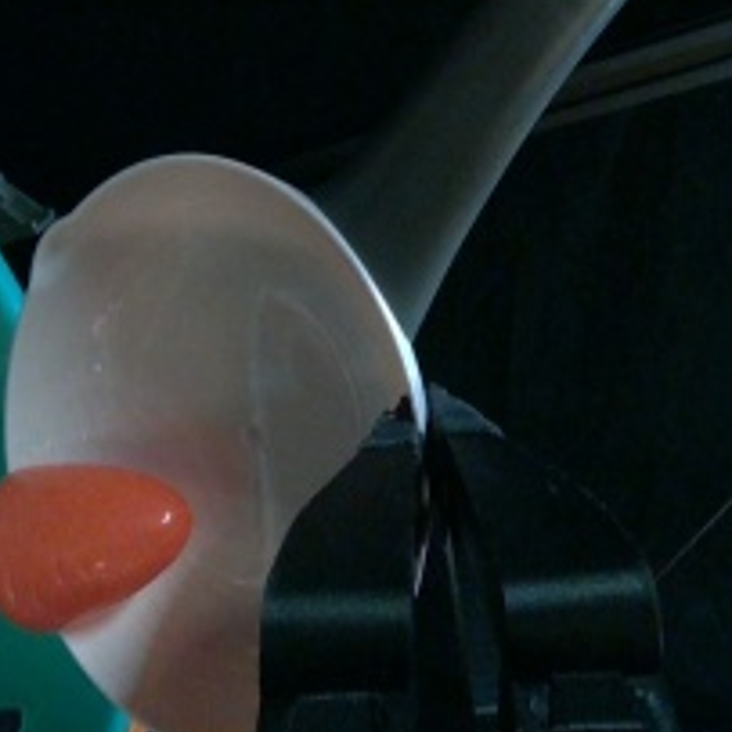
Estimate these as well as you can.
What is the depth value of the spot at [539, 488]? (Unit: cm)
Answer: roughly 9.3 centimetres
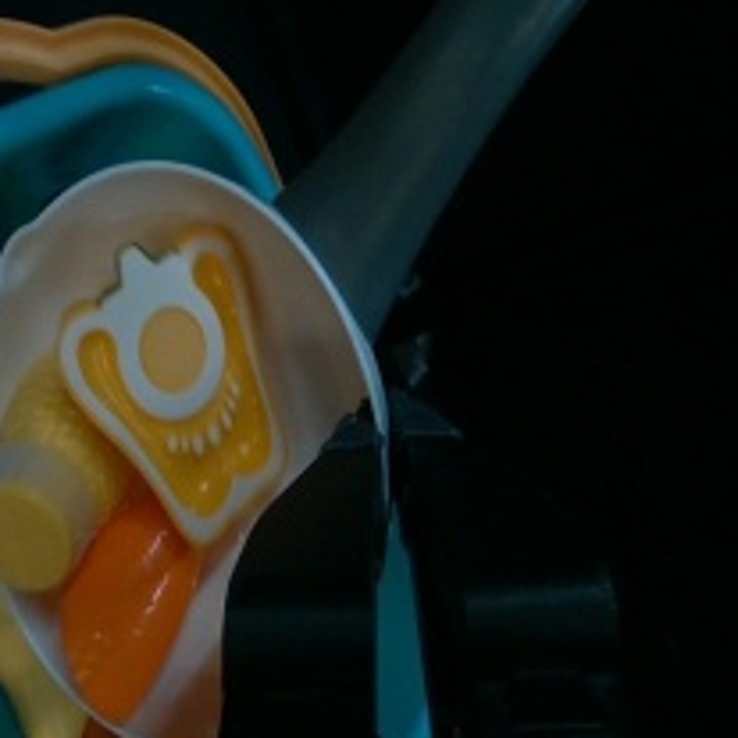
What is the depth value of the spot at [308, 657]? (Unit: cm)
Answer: roughly 7.2 centimetres
